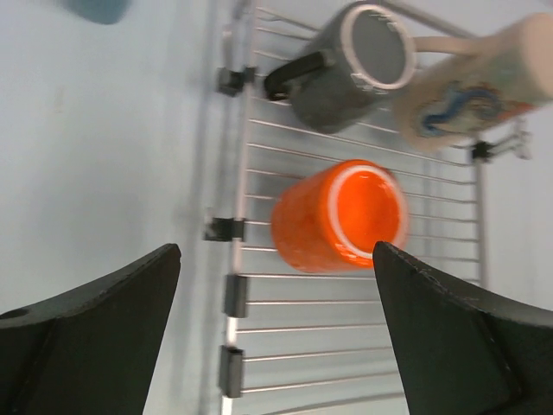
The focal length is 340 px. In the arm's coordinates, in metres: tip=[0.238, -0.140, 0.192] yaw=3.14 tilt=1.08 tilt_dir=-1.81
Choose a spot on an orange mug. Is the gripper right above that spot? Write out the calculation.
Orange mug: at (341, 216)
Where the gripper would land: (199, 257)
Error right in the image ~ 0.076 m
Error up in the image ~ 0.027 m
Image right, in the arm's axes = (cos(yaw), sin(yaw)) = (cos(3.14), sin(3.14)) = (-1.000, 0.002)
Image up, in the arm's axes = (-sin(yaw), cos(yaw)) = (-0.002, -1.000)
Move = error right * image right + error up * image up = 0.076 * (-1.000, 0.002) + 0.027 * (-0.002, -1.000) = (-0.076, -0.027) m
New position = tip + move = (0.238, -0.140) + (-0.076, -0.027) = (0.162, -0.167) m
Distance to move = sqrt((-0.076)**2 + (-0.027)**2) = 0.081 m
Lined up (within 0.02 m)? 0.081 >= 0.02, so no
